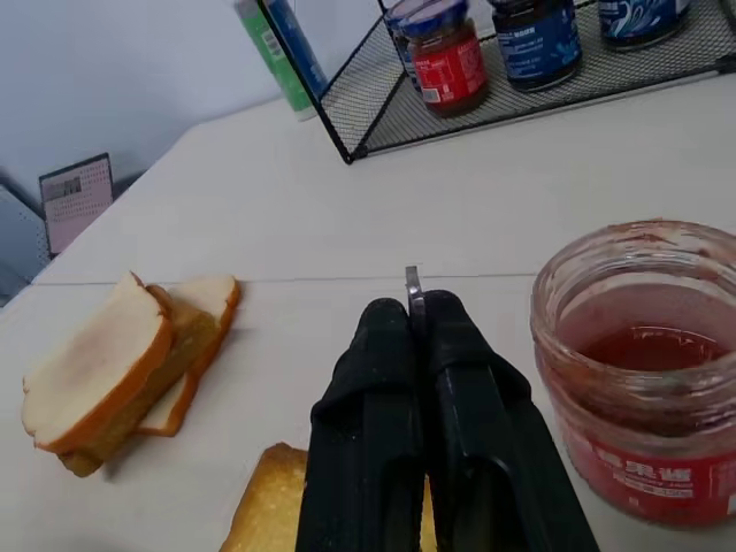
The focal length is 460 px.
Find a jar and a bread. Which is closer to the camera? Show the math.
Jar: at (662, 439), depth: about 11.0 cm
Bread: at (267, 514), depth: about 18.4 cm
Compare the depths: 11.0 < 18.4
Closer to the camera: jar
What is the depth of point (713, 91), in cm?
27.4
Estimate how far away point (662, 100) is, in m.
0.29
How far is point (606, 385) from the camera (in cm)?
10.8
